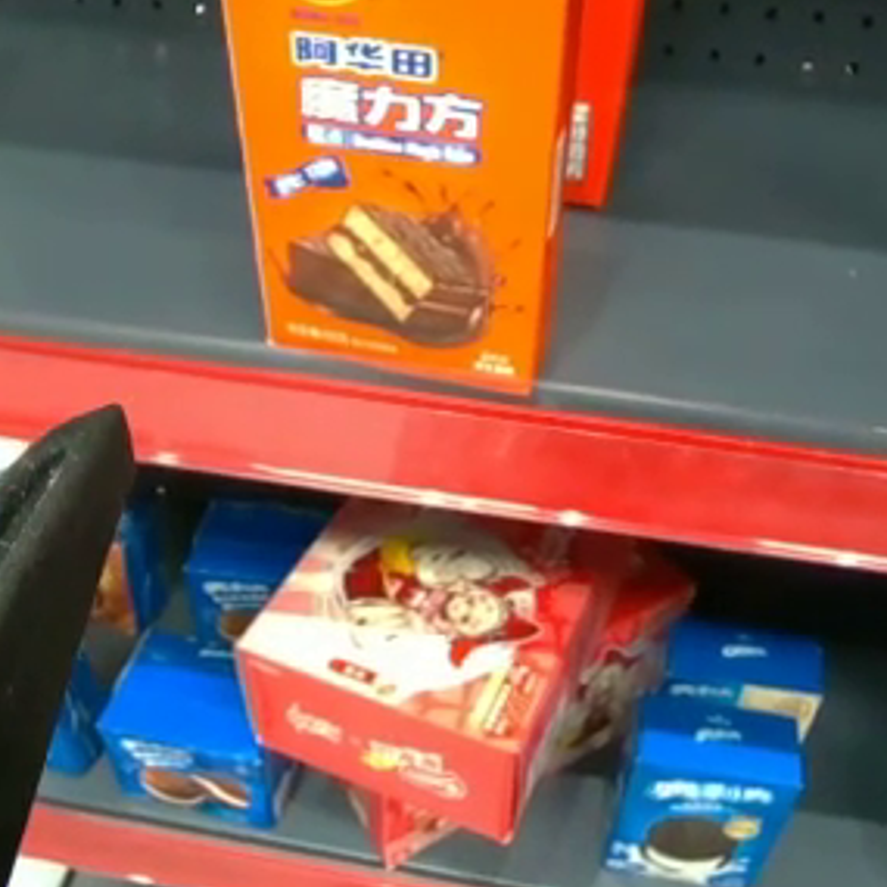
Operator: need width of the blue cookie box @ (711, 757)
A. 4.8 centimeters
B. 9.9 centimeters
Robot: B.
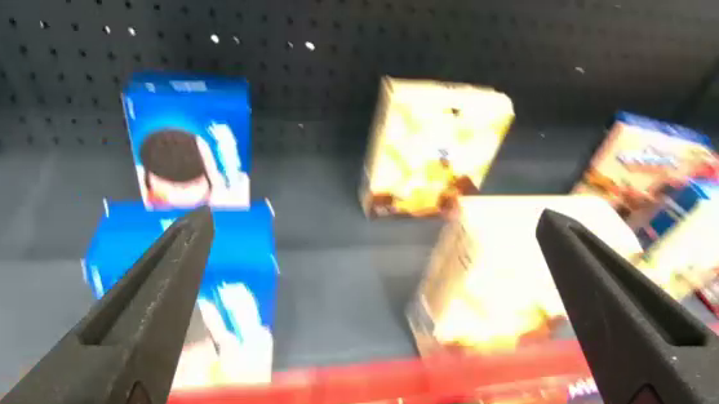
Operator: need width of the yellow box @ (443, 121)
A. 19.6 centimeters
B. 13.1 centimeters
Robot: B.
